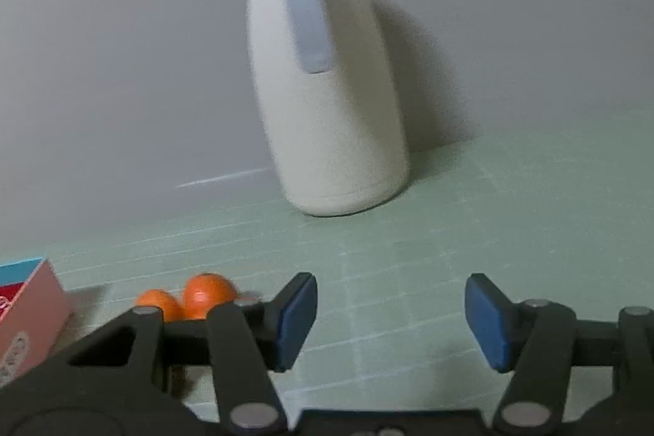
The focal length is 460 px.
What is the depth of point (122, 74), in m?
0.473
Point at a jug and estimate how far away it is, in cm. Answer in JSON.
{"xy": [329, 109], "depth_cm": 38.0}
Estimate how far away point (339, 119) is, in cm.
38.4
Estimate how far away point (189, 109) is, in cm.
50.0
